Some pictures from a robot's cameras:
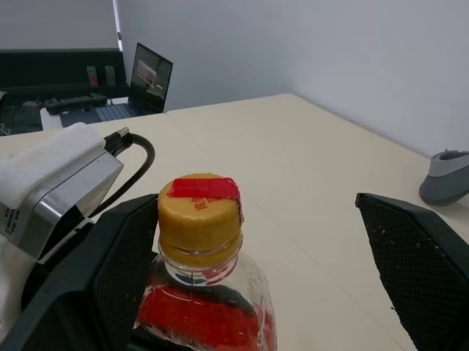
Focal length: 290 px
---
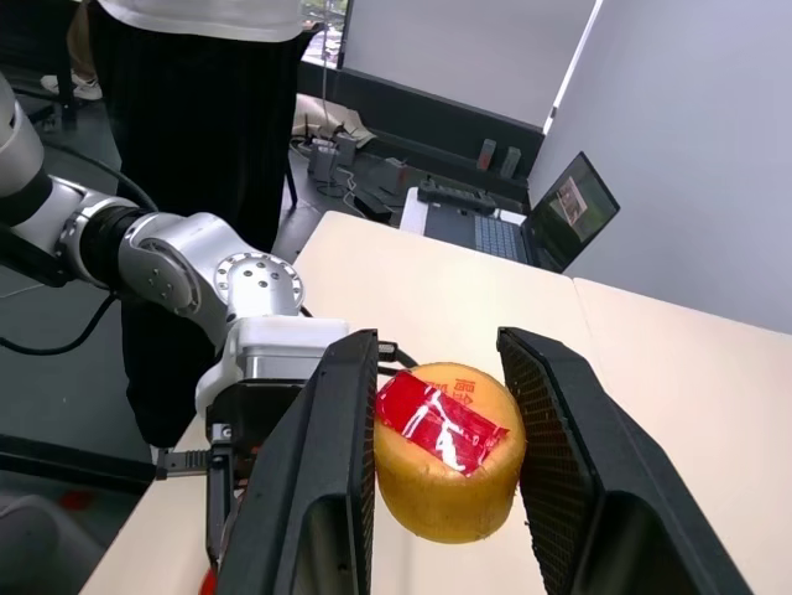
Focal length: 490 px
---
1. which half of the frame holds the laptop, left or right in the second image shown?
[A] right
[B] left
A
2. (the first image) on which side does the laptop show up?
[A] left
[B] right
A
